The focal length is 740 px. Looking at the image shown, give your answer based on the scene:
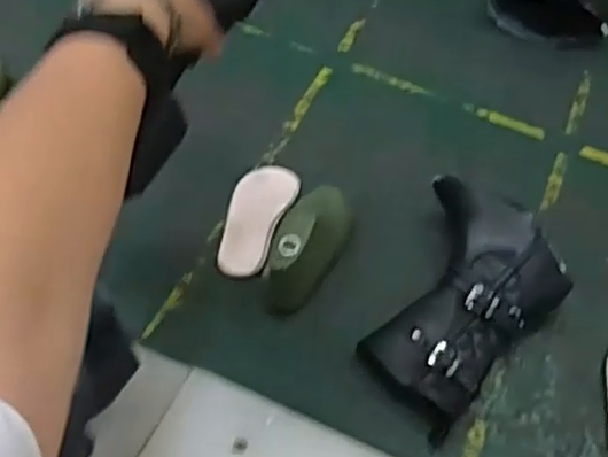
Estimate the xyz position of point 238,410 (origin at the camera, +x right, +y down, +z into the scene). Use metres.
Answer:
(-0.047, 0.130, 0.528)

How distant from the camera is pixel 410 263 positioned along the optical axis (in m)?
0.657

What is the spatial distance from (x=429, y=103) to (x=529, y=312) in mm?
278

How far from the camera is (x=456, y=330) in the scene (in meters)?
0.598

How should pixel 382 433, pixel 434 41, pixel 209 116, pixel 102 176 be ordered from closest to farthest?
pixel 102 176 → pixel 382 433 → pixel 209 116 → pixel 434 41

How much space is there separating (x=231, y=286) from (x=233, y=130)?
20.7 cm

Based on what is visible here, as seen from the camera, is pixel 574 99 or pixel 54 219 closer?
pixel 54 219

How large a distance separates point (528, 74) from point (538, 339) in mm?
350

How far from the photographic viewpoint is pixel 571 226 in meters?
0.708

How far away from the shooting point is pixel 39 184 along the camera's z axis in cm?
27.8

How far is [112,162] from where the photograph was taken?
32.3 centimetres

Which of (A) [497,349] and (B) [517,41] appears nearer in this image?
(A) [497,349]

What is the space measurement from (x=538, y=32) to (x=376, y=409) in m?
0.529

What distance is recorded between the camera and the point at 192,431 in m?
0.513

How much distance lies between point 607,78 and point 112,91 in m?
0.680

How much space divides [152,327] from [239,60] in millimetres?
341

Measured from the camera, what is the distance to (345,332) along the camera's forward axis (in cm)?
62.8

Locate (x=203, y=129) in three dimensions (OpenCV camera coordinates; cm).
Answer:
(-10.5, -10.3, 77.1)

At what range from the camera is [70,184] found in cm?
29.0

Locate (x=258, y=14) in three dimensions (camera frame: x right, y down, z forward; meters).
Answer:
(-0.052, -0.247, 0.854)

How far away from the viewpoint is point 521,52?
0.868m

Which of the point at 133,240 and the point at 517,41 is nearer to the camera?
the point at 133,240

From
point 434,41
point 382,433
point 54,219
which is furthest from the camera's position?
point 434,41
